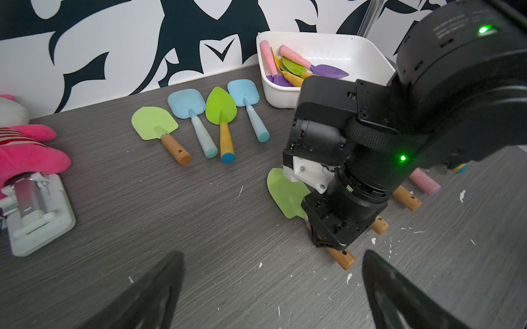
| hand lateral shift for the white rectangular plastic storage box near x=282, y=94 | 3.1 centimetres right |
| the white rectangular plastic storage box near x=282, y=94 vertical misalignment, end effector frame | 2.3 centimetres up |
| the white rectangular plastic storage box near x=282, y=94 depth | 40.5 centimetres |
